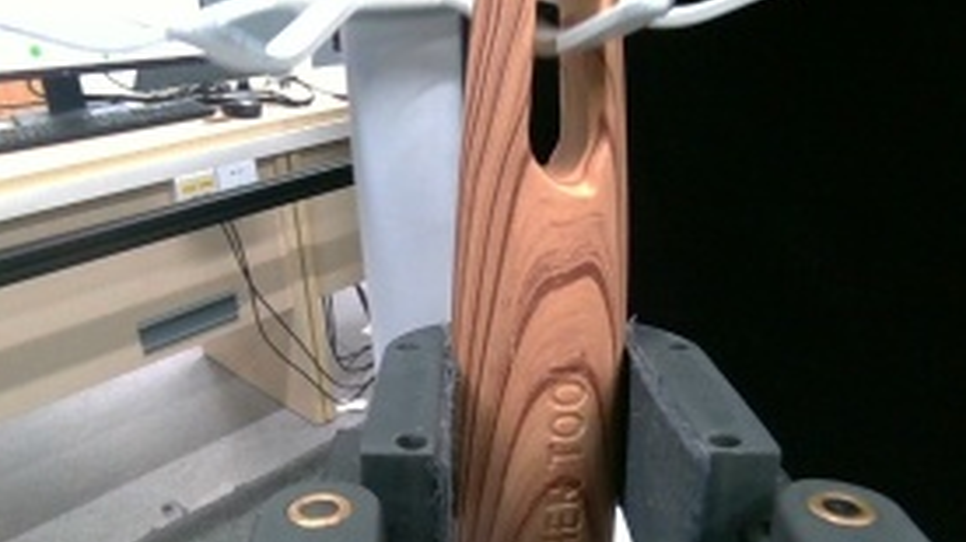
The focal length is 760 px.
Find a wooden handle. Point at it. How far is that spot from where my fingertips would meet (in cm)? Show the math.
Where the fingertips would meet: at (523, 396), depth ≈ 11.4 cm
Wooden handle: at (544, 215), depth ≈ 9.2 cm
Ahead = object depth − fingertip depth = 9.2 − 11.4 = -2.2 cm
Right of the fingertips ≈ 0.1 cm
Down from the fingertips ≈ -2.3 cm
Total distance = √(ahead² + right² + down²) = √((-2.2)² + 0.1² + (-2.3)²) = 3.2 cm
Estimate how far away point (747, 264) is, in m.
1.16
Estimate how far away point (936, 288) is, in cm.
99.8
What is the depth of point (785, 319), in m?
1.16
